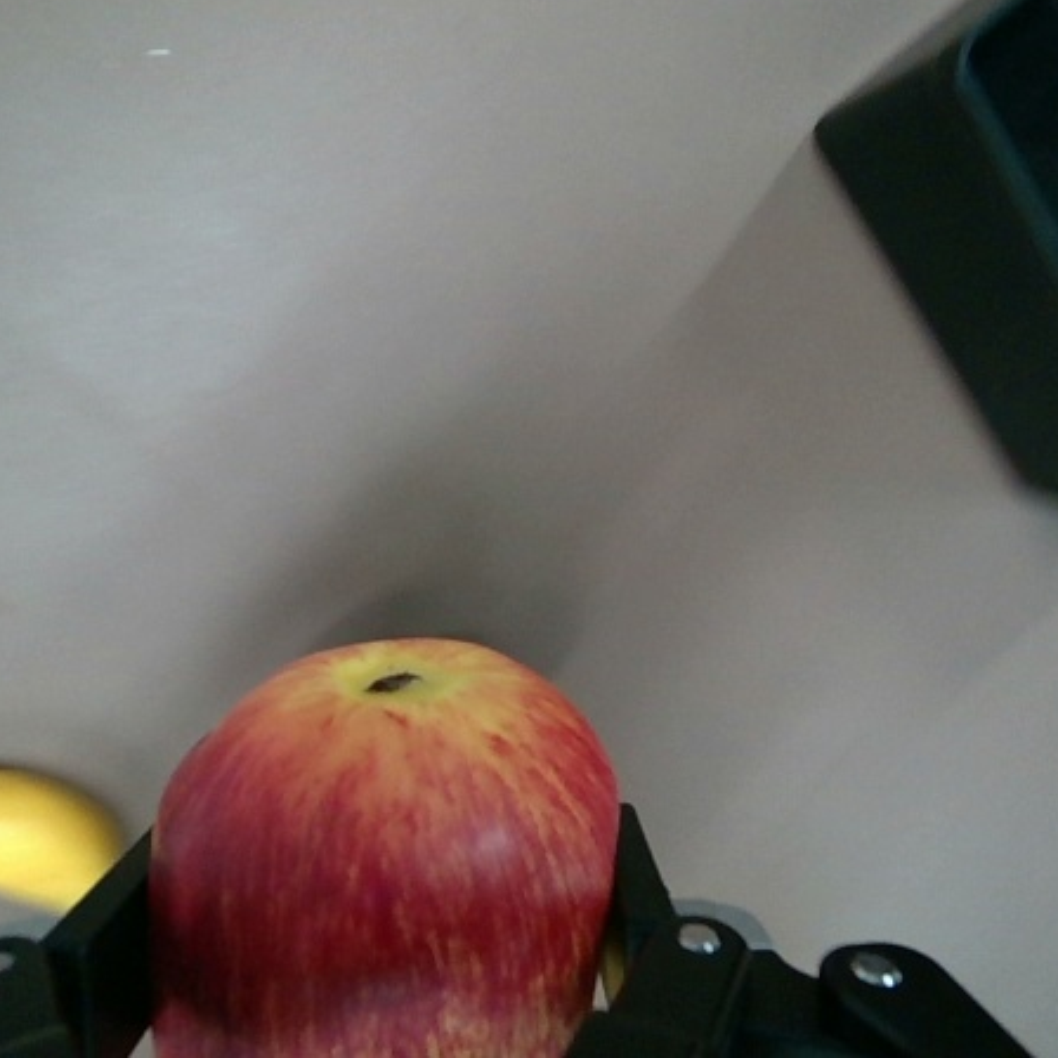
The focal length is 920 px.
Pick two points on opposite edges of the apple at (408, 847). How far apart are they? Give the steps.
True size ≈ 6.5 cm
Edge pixels: (152, 847), (615, 847)
Size in the image = 615 − 152 = 463 px
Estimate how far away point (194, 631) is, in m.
0.38
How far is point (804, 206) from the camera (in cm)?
41.1
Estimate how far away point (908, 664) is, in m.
0.46
